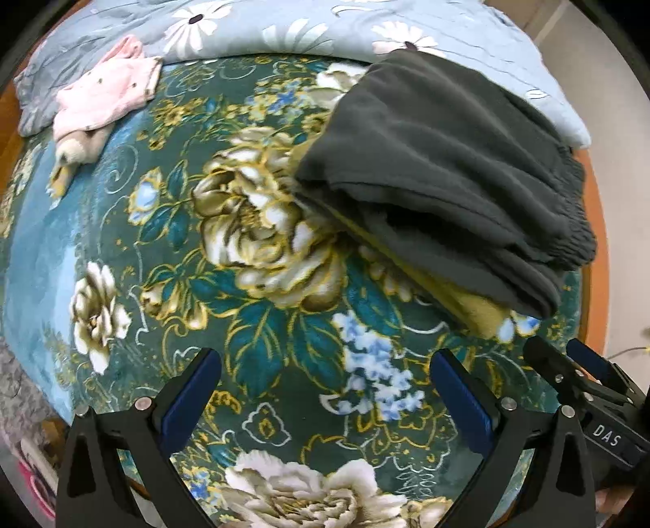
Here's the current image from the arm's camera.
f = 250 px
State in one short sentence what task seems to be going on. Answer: Clothes seem to be being folded or stacked on a bed.
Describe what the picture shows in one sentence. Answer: Black gripper jaws with blue pads reach over a bed with a green floral sheet, on which lie a folded dark grey garment atop a mustard-yellow one, a small pink item with a beige part, and a light blue daisy-patterned cover.
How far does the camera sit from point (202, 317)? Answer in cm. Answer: 25.3
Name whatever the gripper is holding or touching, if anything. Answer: Nothing that can be seen; the jaws in front are open and empty.
